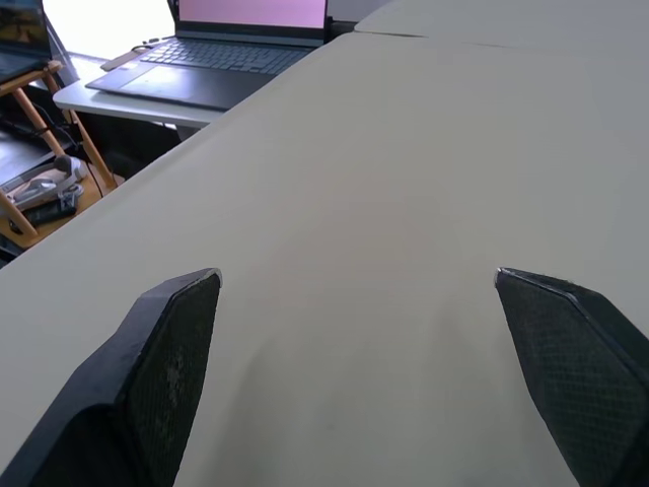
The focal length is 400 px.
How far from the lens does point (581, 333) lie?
6.8 cm

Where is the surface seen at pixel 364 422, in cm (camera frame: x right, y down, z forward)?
(1.0, 4.7, 10.4)

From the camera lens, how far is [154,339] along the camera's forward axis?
0.210ft

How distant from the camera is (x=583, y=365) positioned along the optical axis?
68 millimetres

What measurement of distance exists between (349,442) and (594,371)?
0.196 ft

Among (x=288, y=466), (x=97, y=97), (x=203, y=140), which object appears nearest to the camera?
(x=288, y=466)

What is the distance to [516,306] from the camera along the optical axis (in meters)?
0.090

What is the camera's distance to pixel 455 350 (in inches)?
4.34

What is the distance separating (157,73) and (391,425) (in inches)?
25.62

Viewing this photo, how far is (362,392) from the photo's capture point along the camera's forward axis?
111 millimetres

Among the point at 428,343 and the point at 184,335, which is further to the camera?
the point at 428,343

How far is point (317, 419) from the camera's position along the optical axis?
0.348ft

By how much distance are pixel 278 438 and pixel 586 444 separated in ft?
0.225

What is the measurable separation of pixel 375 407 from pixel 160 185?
151 mm

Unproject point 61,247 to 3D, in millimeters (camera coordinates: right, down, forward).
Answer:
(-115, 2, 173)

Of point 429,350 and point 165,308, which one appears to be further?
point 429,350

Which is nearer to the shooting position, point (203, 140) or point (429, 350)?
point (429, 350)

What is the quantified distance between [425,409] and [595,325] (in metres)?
0.050

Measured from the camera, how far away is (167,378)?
0.067 metres

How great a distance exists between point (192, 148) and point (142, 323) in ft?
0.575

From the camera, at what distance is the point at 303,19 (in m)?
0.653

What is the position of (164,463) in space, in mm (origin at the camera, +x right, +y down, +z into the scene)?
(-26, 36, 65)

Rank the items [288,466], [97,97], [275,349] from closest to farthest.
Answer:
[288,466]
[275,349]
[97,97]
